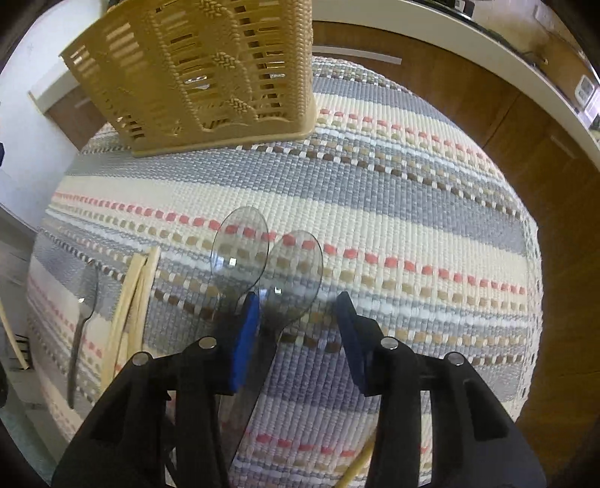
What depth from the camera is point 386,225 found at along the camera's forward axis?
0.142 m

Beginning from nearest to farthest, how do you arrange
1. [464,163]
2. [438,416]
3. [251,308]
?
1. [438,416]
2. [251,308]
3. [464,163]

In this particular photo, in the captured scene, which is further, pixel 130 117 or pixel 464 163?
pixel 464 163

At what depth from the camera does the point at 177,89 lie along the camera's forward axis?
113 millimetres

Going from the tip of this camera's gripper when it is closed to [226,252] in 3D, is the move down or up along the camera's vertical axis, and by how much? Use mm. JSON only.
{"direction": "up", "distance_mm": 31}

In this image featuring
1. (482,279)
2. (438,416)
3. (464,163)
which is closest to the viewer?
(438,416)

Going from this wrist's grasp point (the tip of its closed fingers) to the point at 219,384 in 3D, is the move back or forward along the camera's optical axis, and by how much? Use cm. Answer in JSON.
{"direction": "back", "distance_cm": 6.5}

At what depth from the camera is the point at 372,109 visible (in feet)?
0.592

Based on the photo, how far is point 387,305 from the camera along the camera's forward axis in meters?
0.125

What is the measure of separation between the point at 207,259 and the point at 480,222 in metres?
0.202

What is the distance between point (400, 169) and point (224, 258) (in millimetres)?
140

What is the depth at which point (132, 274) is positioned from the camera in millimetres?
133

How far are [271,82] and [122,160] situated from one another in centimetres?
18.2

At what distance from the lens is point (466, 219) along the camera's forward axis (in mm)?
140

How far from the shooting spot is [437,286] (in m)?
0.127

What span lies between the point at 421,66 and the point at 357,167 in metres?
0.236

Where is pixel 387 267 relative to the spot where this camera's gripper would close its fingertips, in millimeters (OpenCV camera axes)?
(52, -22, 3)

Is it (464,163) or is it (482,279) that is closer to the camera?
(482,279)

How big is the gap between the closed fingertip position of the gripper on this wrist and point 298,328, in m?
0.012

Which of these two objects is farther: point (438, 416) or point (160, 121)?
point (160, 121)

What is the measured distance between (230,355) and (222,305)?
2.35 inches

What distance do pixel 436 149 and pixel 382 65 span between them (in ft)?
0.564

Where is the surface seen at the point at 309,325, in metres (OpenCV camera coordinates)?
(0.006, 0.045, 0.124)

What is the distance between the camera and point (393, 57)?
0.211 m

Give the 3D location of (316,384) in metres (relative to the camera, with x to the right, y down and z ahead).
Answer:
(0.010, 0.079, 0.113)

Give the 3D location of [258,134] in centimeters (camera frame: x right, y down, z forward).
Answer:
(-3.2, -8.5, 16.4)

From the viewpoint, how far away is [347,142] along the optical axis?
0.165 metres
